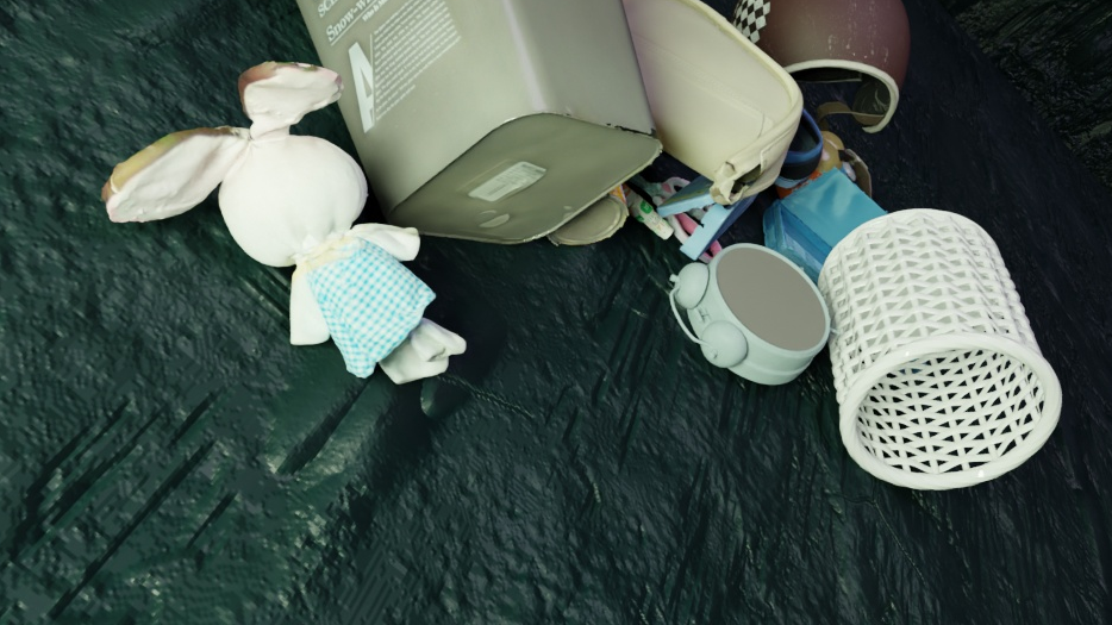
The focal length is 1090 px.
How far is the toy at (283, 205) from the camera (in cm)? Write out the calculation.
Opposite edges: (248, 69), (402, 384)
Real size ≈ 19.4 cm
Size in pixels = √((402 − 248)² + (384 − 69)²) = 351 px
Distance from the camera = focal length × real size ÷ size in pixels = 1090 × 19.4 ÷ 351 = 60.2 cm
